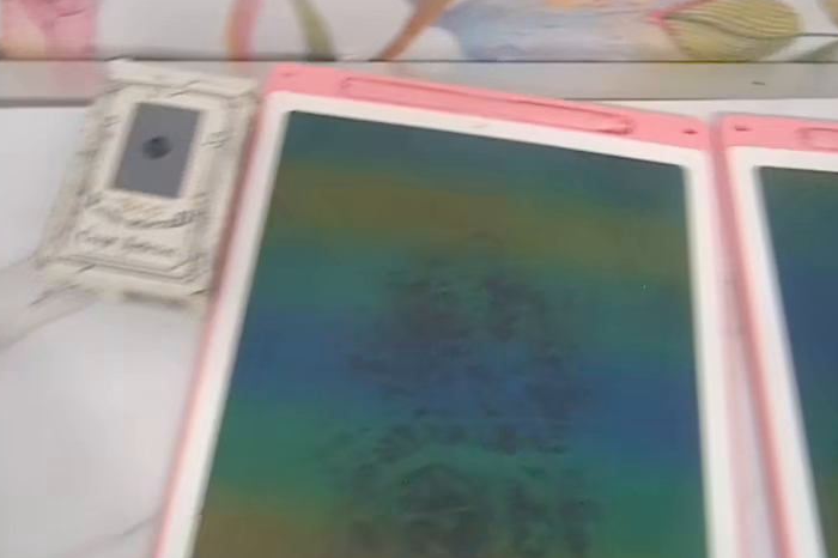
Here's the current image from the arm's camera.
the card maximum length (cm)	9.4
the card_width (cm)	6.4
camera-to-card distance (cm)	30.8
